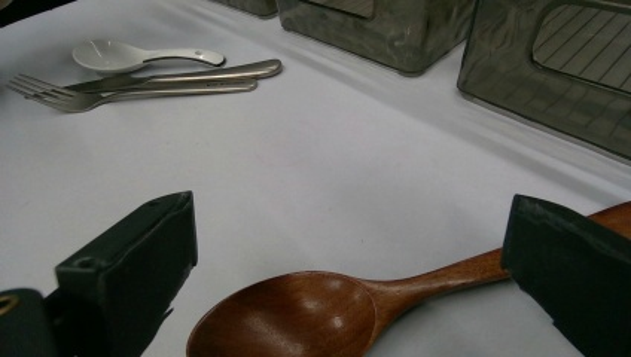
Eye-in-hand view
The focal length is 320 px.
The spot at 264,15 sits 308 mm from the camera.
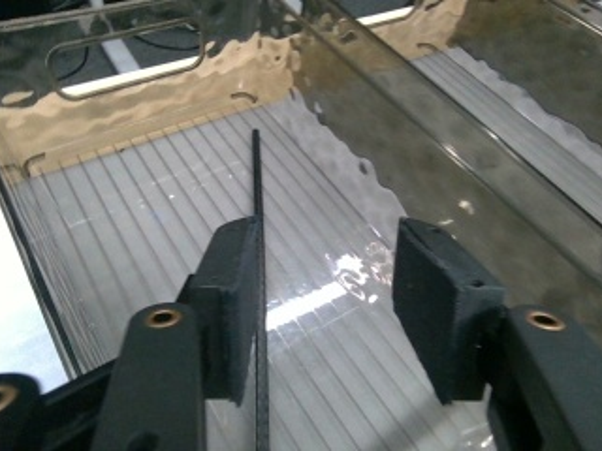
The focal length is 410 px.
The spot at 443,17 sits 340 mm from the camera.
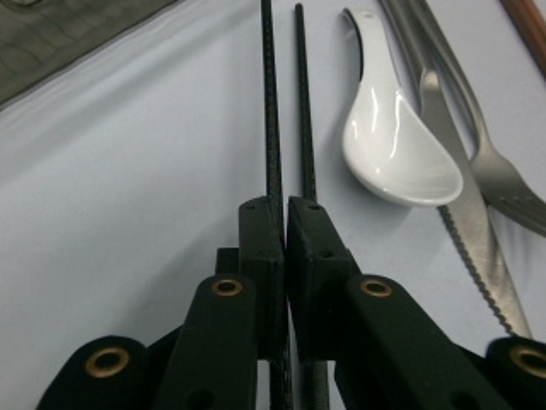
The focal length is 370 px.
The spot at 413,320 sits 63 mm from the camera.
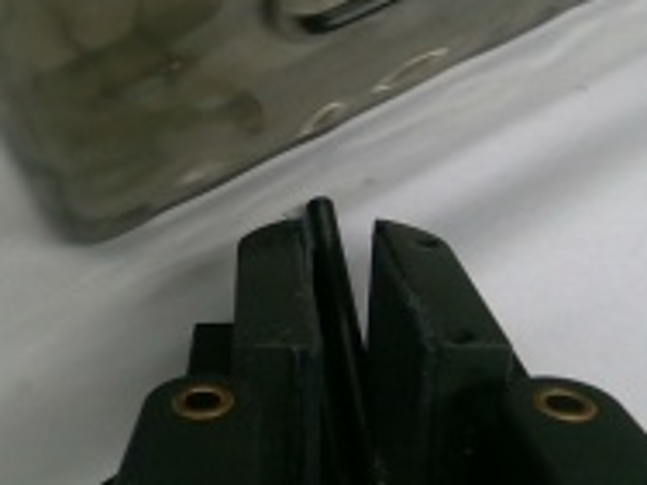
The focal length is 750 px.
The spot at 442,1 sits 111 mm from the camera.
